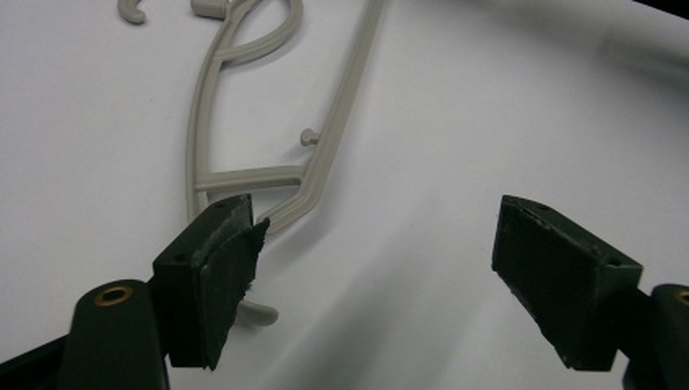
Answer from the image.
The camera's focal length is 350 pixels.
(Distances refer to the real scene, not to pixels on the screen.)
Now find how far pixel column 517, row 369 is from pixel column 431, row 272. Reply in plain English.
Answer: Straight line: 52 mm.
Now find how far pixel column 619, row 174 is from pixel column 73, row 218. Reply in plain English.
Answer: Straight line: 306 mm.
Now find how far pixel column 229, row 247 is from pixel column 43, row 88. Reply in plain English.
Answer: Straight line: 229 mm.
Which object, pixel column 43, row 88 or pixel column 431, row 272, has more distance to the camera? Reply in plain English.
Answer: That would be pixel column 43, row 88.
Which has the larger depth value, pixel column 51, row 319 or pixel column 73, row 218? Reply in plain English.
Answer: Pixel column 73, row 218.
